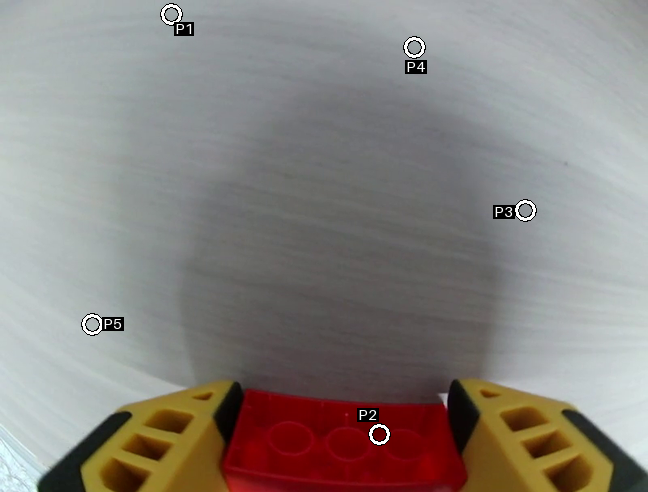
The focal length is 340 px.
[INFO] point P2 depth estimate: 80 mm
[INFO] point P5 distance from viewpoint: 86 mm
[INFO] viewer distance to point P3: 76 mm
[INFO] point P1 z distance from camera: 60 mm
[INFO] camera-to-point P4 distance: 65 mm
